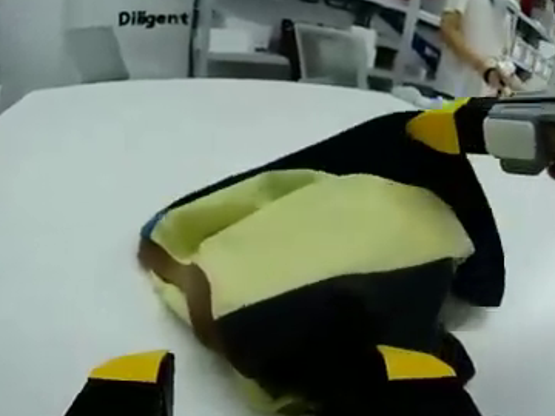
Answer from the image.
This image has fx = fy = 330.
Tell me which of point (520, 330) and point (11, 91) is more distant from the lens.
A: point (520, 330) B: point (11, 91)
B
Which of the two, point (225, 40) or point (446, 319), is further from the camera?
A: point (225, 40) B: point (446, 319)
A
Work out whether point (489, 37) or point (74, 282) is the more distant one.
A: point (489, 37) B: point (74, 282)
A
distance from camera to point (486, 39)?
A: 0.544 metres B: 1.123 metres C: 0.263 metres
B
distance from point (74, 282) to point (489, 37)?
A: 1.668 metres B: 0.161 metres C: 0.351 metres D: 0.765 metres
A
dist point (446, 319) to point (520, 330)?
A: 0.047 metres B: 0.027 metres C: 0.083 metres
C
